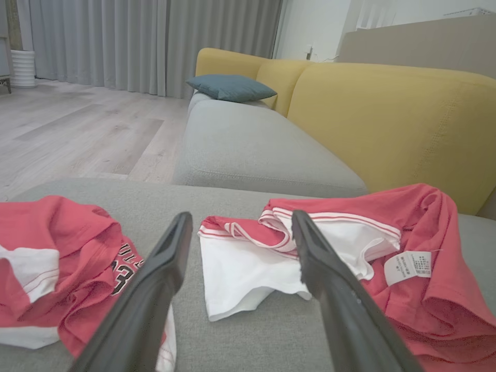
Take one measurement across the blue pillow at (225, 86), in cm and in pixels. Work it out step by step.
Actual size ≈ 65.3 cm
Edges: (186, 81), (276, 94)
Apparent size = √((276 − 186)² + (94 − 81)²) = 91 px
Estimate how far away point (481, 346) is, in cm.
21.7
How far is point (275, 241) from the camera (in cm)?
31.1
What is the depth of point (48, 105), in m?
2.112
